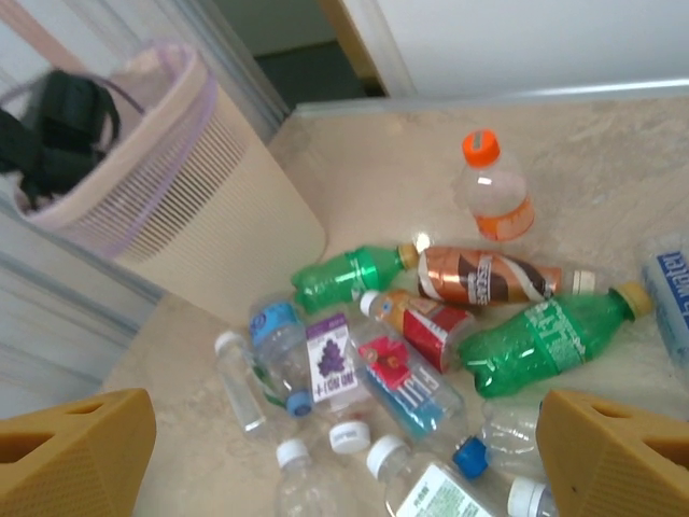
To widen the gap between the white cap at pixel (350, 436) and the green plastic bottle at pixel (561, 333) by nudging only the green plastic bottle at pixel (561, 333), which side of the green plastic bottle at pixel (561, 333) do you touch, left or right, in the camera's view?
left
Trimming the picture from its left side, which would disappear sooner: the green plastic bottle at pixel (561, 333) or the blue-labelled bottle at pixel (410, 388)?
the blue-labelled bottle
If the image is given a quarter turn counterclockwise, would the white cap at pixel (350, 436) end up above or below the orange-capped bottle at pixel (493, 191)?
below
If a horizontal line swept down the image from its top edge, which would it touch first, the orange-capped bottle at pixel (493, 191) or the blue-labelled bottle at pixel (410, 388)?
the orange-capped bottle
